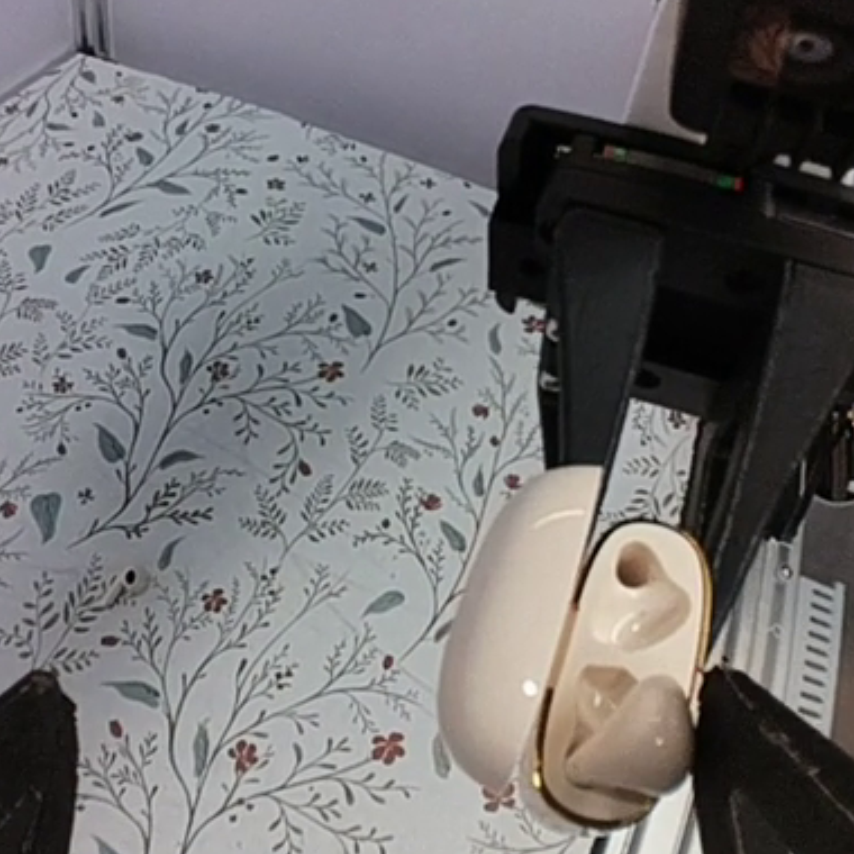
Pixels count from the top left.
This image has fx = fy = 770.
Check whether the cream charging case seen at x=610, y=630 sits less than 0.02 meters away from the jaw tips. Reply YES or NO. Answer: NO.
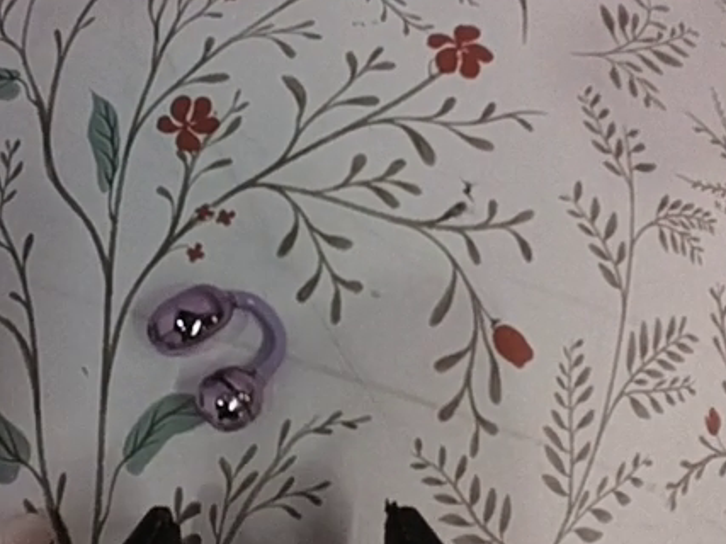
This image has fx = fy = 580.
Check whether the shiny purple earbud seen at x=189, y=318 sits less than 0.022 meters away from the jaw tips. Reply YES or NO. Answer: NO.
